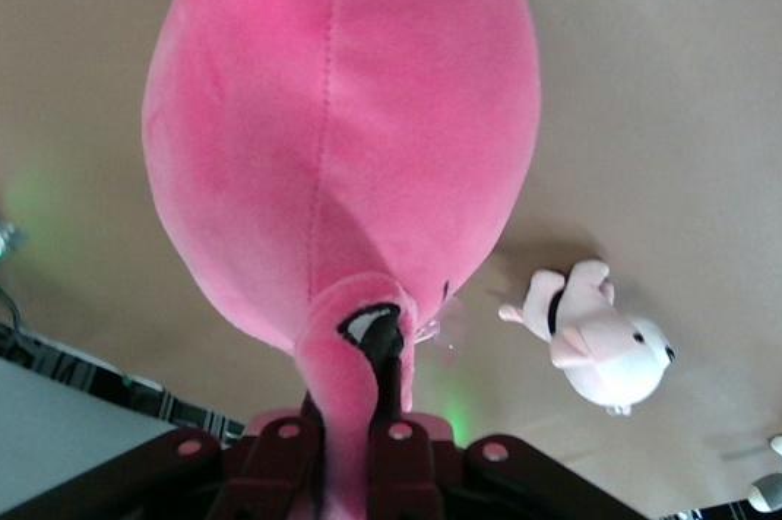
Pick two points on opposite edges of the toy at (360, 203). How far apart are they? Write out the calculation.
True size ≈ 13.1 cm
Endpoints: (143, 106), (484, 259)
Size in the image = √((484 - 143)² + (259 - 106)²) = 374 px
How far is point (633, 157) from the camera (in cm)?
56.0
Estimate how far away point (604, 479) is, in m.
1.273
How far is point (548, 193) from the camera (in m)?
0.593
